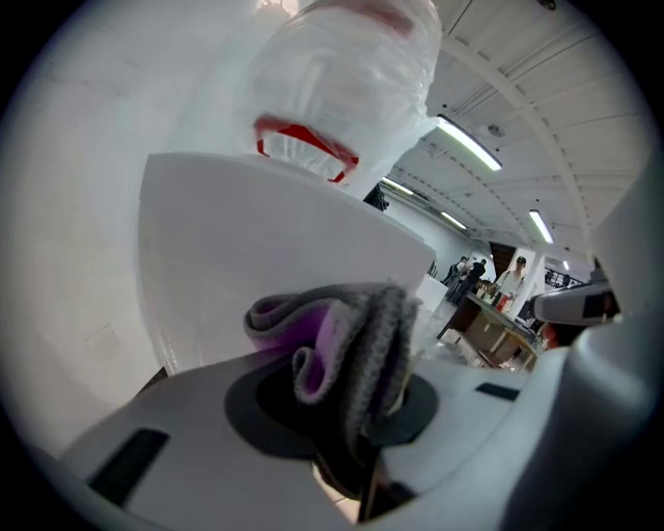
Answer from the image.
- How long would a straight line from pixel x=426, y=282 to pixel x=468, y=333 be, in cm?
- 125.5 centimeters
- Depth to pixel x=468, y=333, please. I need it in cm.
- 164.5 centimeters
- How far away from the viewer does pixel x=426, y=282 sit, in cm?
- 274.1 centimeters
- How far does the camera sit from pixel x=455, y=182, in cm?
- 281.8 centimeters
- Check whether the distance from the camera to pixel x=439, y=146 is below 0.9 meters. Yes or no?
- no
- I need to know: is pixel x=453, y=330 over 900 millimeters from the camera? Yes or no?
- yes
